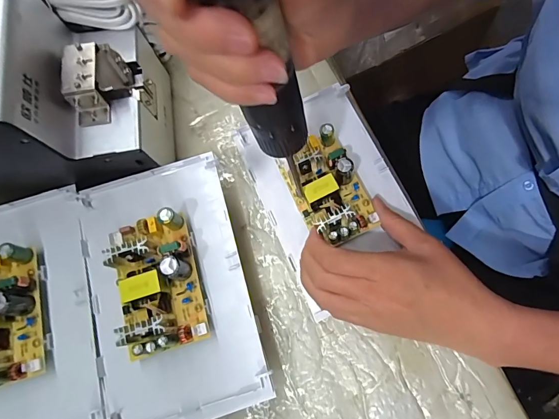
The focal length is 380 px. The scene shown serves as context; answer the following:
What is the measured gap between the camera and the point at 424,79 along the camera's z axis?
86.7 centimetres

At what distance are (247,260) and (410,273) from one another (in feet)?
0.481

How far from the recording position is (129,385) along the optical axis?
28.7cm

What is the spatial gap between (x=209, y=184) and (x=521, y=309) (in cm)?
26.0

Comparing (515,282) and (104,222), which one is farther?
(515,282)

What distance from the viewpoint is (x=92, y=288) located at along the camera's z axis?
315 millimetres

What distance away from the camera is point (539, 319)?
10.23 inches

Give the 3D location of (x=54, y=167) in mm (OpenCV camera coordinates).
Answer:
(-183, -34, 324)

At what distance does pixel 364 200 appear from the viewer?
32.8 cm

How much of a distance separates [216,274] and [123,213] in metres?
0.097

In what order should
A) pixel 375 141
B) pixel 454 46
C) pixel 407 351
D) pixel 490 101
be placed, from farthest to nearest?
pixel 454 46
pixel 490 101
pixel 375 141
pixel 407 351

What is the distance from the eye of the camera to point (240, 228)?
356 mm

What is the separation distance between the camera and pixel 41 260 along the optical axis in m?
0.331

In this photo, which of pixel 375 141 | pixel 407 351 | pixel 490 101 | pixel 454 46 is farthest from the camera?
pixel 454 46

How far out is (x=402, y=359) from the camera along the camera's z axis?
0.302 metres

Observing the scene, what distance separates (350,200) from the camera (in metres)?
0.332

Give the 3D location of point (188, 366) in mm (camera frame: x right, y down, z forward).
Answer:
(-67, 117, 288)

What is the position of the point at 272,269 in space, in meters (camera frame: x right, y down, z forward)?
(-0.005, 0.054, 0.339)

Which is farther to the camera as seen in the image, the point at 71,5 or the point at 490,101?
the point at 490,101

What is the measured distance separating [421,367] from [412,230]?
0.112 meters

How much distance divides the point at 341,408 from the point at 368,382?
29 mm

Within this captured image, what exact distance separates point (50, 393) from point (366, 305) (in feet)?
0.795

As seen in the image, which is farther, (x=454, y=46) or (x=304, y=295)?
(x=454, y=46)
